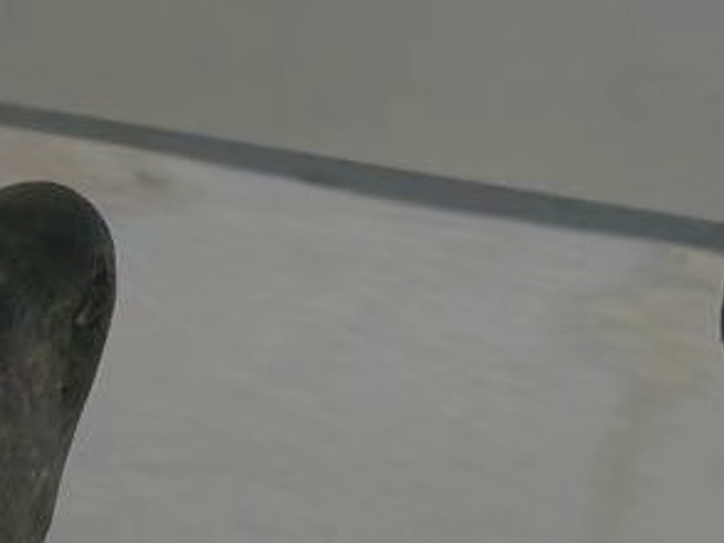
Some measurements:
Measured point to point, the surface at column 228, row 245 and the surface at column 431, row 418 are 97 mm apart.
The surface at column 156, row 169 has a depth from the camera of 320 mm.
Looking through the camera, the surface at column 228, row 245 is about 333 mm away.
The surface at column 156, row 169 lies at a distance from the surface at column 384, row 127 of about 74 mm.
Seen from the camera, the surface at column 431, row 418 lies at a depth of 365 mm.
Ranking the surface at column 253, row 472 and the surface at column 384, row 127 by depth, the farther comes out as the surface at column 253, row 472.
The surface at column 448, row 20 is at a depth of 296 mm.
